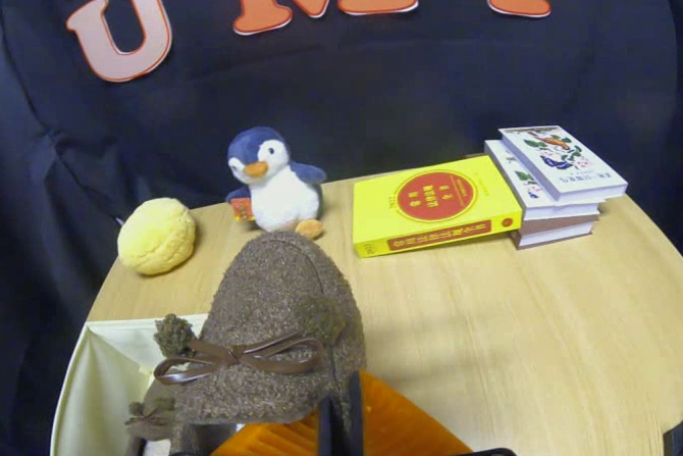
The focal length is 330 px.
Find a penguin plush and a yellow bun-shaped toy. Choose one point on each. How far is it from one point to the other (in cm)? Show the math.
Penguin plush: at (275, 183), depth ≈ 52.2 cm
Yellow bun-shaped toy: at (157, 236), depth ≈ 52.1 cm
Gap across the image ≈ 23.6 cm
Depth gap = 52.2 - 52.1 = 0.1 cm
Straight-line distance = √(gap across the image² + depth gap²) = √(23.6² + 0.1²) = 23.6 cm
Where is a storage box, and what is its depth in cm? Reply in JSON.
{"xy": [94, 410], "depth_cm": 23.8}
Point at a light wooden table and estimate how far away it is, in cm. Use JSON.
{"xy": [496, 328], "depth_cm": 38.2}
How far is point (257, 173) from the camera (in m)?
0.493
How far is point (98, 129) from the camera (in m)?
0.688
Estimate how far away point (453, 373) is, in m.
0.349
